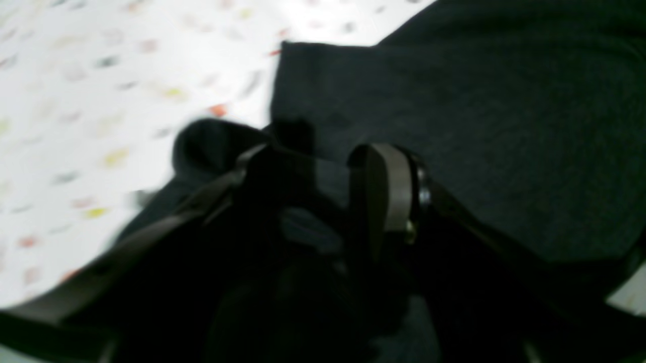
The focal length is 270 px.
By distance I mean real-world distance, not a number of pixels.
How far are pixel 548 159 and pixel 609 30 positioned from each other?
8.6cm

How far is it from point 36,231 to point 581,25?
317 mm

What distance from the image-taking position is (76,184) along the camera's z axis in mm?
140

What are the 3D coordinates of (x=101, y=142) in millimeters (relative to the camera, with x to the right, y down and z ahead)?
(-117, -21, 140)

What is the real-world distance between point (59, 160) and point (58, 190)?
0.015 meters

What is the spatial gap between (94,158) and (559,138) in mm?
245

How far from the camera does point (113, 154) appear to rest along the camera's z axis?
5.53 inches

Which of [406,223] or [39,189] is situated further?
[39,189]

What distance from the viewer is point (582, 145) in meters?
0.144

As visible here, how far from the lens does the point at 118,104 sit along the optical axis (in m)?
0.140

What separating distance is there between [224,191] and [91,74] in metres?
0.123

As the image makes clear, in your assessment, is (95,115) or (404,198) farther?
(95,115)

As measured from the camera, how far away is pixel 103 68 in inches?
5.58

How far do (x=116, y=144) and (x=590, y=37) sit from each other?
0.263m

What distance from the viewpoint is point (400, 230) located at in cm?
8.5

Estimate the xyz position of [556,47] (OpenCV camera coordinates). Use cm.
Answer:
(12.7, -7.7, 15.1)

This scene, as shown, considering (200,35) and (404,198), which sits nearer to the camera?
(404,198)

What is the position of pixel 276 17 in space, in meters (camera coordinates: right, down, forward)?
(-0.028, -0.089, 0.146)

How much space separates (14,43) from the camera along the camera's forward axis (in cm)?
13.9

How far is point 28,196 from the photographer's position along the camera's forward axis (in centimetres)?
13.8

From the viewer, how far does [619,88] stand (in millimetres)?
145
